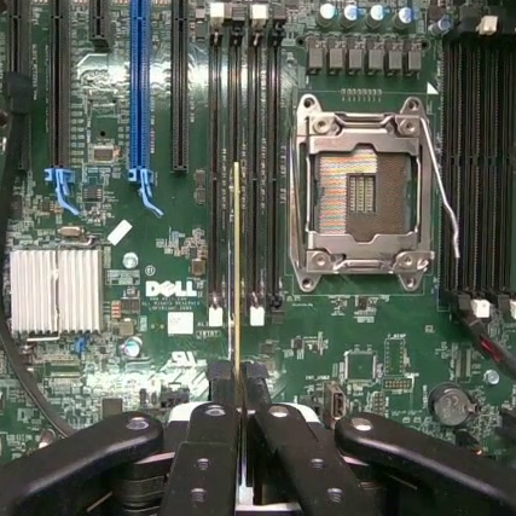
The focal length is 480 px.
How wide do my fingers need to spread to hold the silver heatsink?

approx. 45mm

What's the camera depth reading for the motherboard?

approx. 248mm

